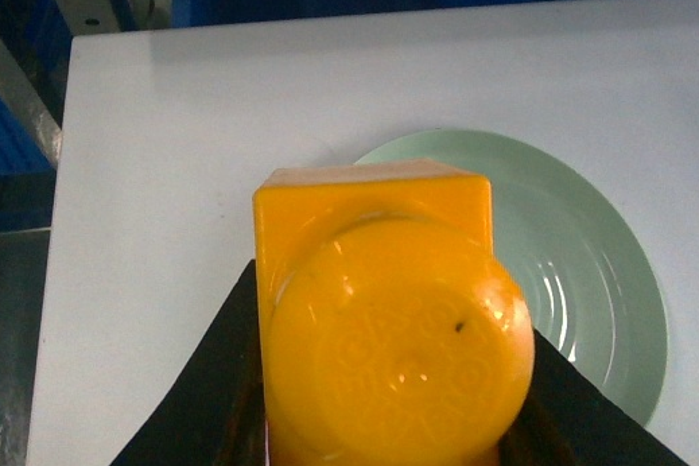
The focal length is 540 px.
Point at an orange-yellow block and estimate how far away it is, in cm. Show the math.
Location: (395, 322)
Edge pixels: (261, 323), (527, 311)
Size in the image = sqrt((527 - 261)**2 + (323 - 311)**2) = 266 px
Actual size ~ 3.2 cm
Distance from the camera = focal length * actual size / size in the image = 540 * 3.2 / 266 = 6.5 cm
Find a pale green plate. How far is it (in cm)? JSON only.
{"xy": [569, 248], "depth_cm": 29.5}
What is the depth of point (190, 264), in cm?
29.0
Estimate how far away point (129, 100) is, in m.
0.34
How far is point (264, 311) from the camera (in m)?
0.07
